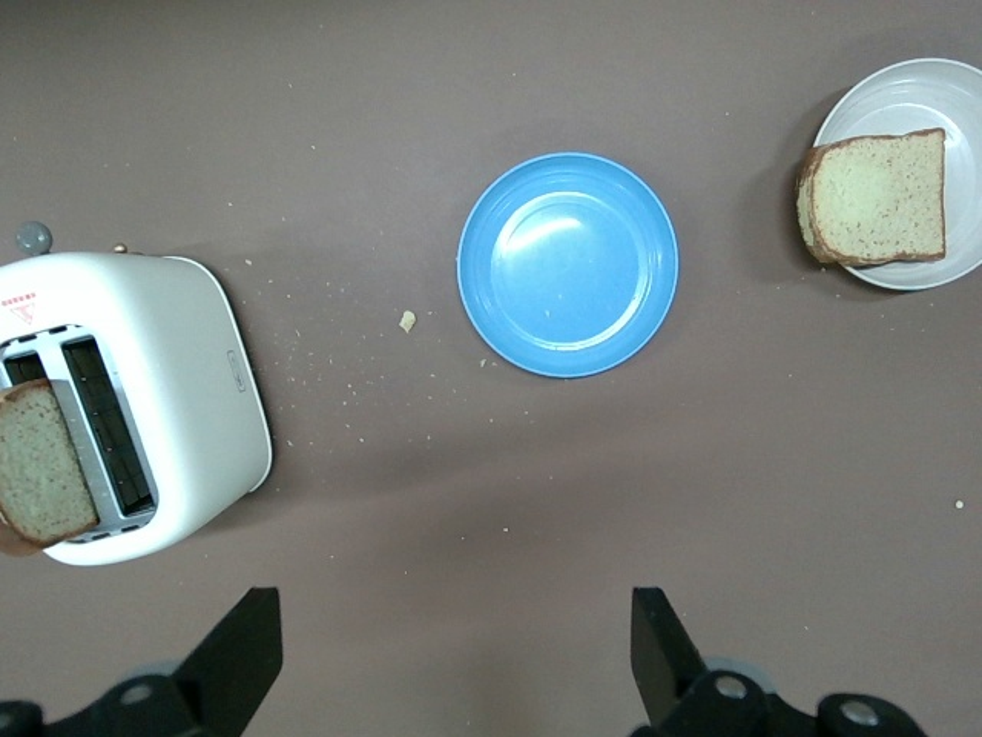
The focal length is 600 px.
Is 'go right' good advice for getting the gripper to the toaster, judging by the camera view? No.
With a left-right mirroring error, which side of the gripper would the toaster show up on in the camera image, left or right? Right.
